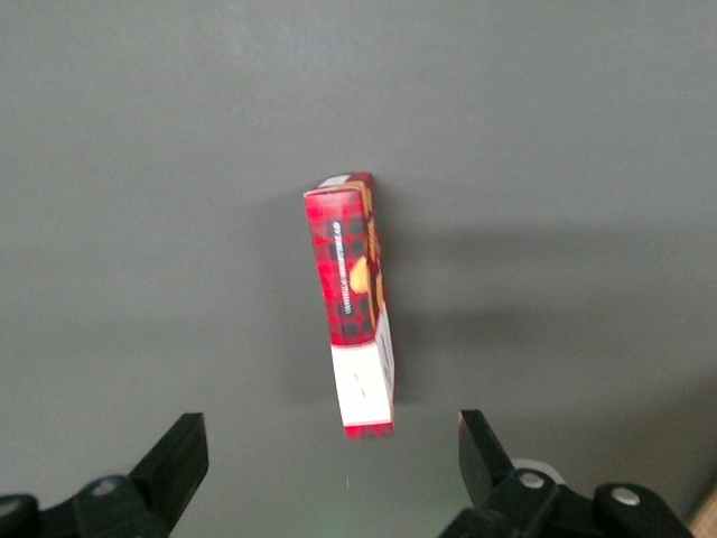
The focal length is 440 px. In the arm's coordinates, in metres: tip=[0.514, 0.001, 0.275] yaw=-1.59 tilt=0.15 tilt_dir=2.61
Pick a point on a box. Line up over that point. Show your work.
Box: pixel (356, 302)
Where the gripper would land: (359, 282)
Error right in the image ≈ -0.003 m
Error up in the image ≈ -0.015 m
Image right, in the arm's axes = (cos(yaw), sin(yaw)) = (cos(-1.59), sin(-1.59)) = (-0.019, -1.000)
Image up, in the arm's axes = (-sin(yaw), cos(yaw)) = (1.000, -0.019)
Move = error right × image right + error up × image up = -0.003 × (-0.019, -1.000) + (-0.015) × (1.000, -0.019) = (-0.015, 0.003) m
Target = tip + move = (0.514, 0.001) + (-0.015, 0.003) = (0.499, 0.004) m
Length of the move = √((-0.015)² + 0.003²) = 0.015 m
Lined up to begin with (within 0.02 m)? 0.015 < 0.02, so yes
